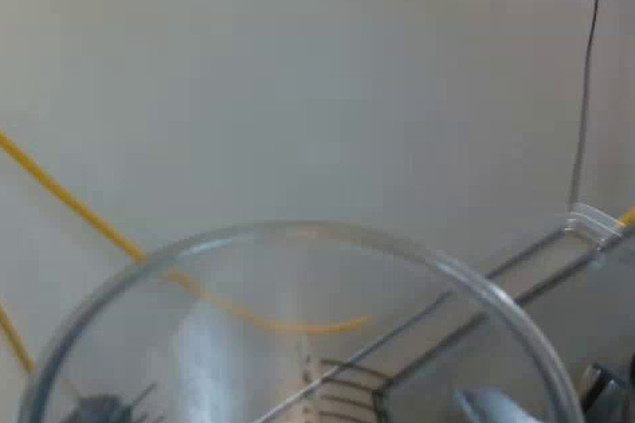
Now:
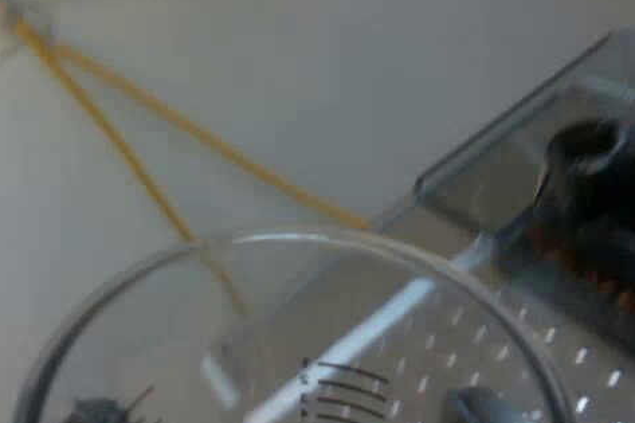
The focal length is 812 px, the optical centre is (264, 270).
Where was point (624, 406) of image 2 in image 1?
out of view
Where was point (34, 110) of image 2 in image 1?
out of view
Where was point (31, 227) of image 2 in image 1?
out of view
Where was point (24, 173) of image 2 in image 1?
out of view
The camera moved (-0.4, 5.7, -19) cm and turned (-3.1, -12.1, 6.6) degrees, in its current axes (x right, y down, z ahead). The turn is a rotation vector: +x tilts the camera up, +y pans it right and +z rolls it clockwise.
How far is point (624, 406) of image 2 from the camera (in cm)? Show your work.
Match in image 1: out of view, so can't triangulate
Estimated depth ≈ 31.3 cm
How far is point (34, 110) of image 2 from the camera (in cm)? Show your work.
Match in image 1: out of view, so can't triangulate
Estimated depth ≈ 100.3 cm
